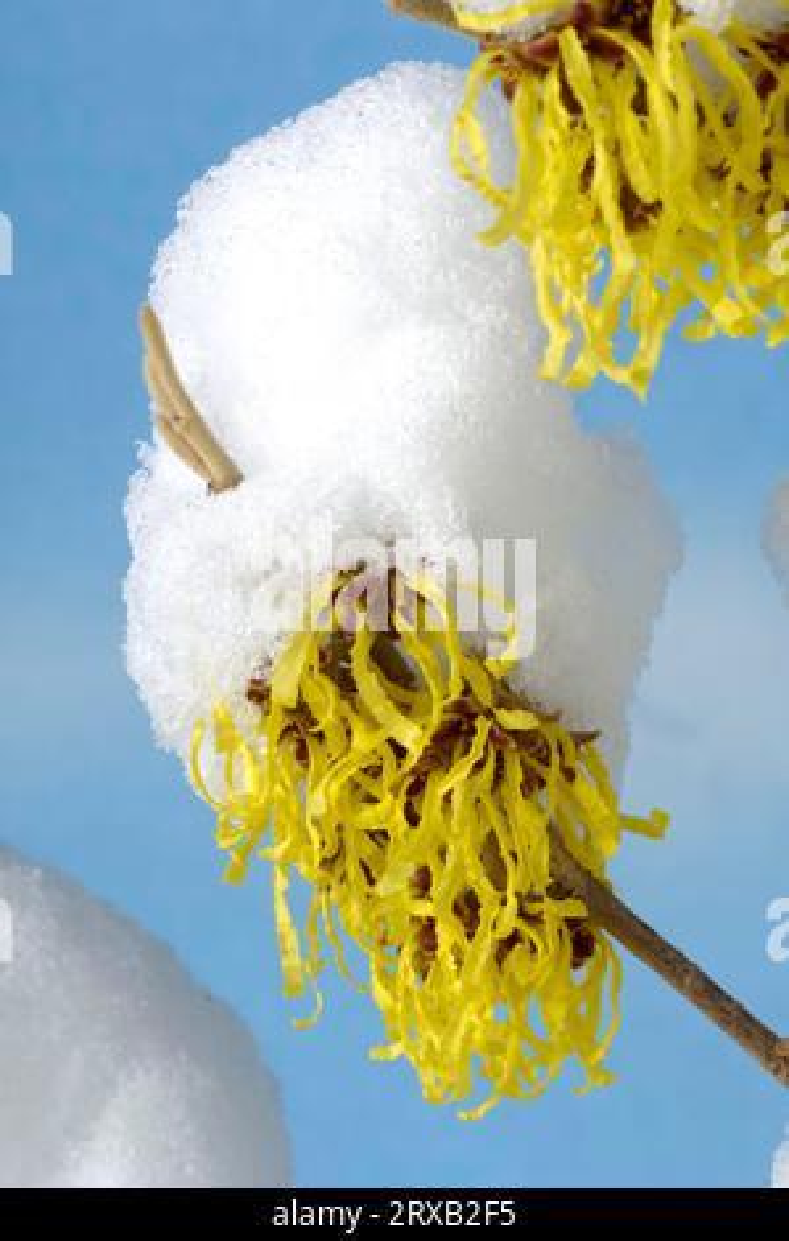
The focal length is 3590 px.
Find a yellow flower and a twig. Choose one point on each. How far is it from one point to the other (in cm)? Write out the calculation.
Yellow flower: pixel (426, 843), depth ≈ 25.2 cm
Twig: pixel (183, 413), depth ≈ 25.2 cm
Difference across the image ≈ 3.5 cm
Depth difference = 25.2 - 25.2 = 0.0 cm
Straight-line distance = √(difference across the image² + depth difference²) = √(3.5² + 0.0²) = 3.5 cm
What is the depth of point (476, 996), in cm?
25.9
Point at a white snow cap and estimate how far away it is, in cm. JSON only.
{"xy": [376, 413], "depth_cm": 25.4}
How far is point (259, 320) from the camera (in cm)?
25.8
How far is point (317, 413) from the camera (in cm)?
25.6
